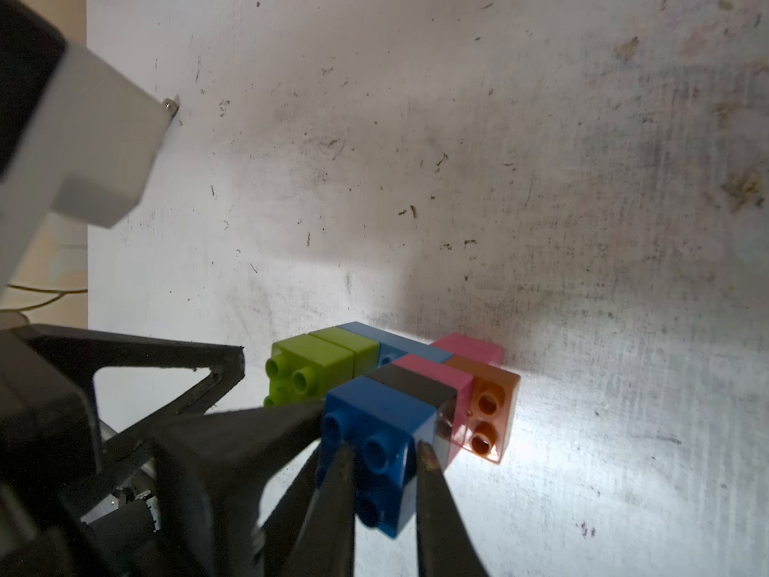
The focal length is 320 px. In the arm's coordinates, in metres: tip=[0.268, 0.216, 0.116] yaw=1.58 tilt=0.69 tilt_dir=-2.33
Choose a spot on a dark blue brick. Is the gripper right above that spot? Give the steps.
Dark blue brick: pixel (382, 415)
Where the gripper would land: (388, 466)
Offset right in the image ≈ -0.002 m
Offset up in the image ≈ 0.014 m
Image right, in the arm's axes = (cos(yaw), sin(yaw)) = (cos(1.58), sin(1.58)) = (-0.009, 1.000)
Image up, in the arm's axes = (-sin(yaw), cos(yaw)) = (-1.000, -0.009)
Move = offset right × image right + offset up × image up = -0.002 × (-0.009, 1.000) + 0.014 × (-1.000, -0.009) = (-0.014, -0.002) m
Goal = tip + move = (0.268, 0.216) + (-0.014, -0.002) = (0.254, 0.214) m
Distance to move = √((-0.014)² + (-0.002)²) = 0.014 m
Lined up (within 0.02 m)? 0.014 < 0.02, so yes
